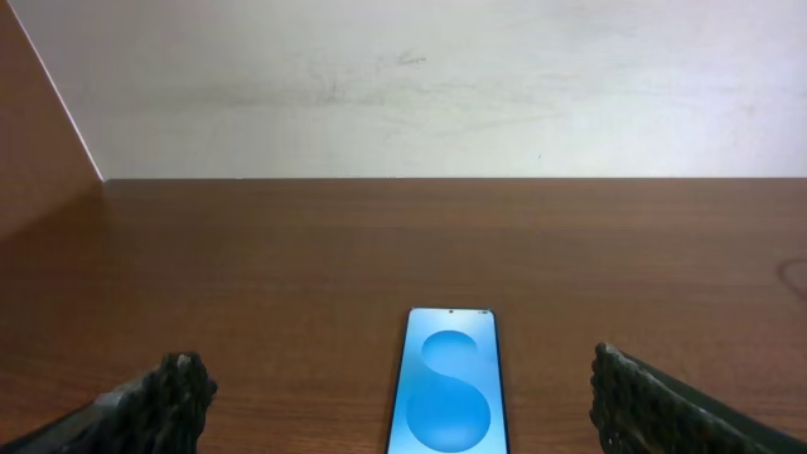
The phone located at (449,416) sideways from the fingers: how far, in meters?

0.030 to the right

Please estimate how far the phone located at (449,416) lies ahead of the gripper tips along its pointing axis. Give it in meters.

0.115

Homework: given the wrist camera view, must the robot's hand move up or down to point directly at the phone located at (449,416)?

down

